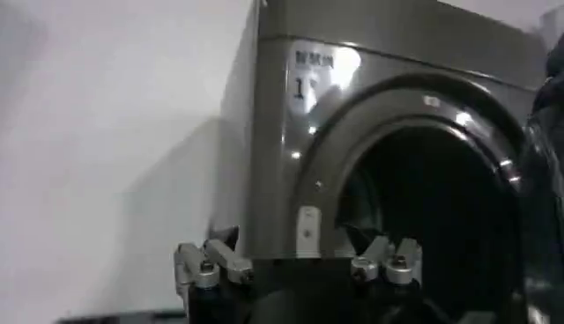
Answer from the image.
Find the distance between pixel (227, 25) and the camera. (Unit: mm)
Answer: 1232 mm
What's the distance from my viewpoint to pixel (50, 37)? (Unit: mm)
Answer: 1008 mm
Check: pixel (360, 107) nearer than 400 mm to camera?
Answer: no
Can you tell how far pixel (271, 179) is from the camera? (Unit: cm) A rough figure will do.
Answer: 43 cm
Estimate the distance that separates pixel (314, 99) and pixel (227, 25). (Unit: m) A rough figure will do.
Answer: 0.96 m
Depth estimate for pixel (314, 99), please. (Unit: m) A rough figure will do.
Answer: 0.45 m
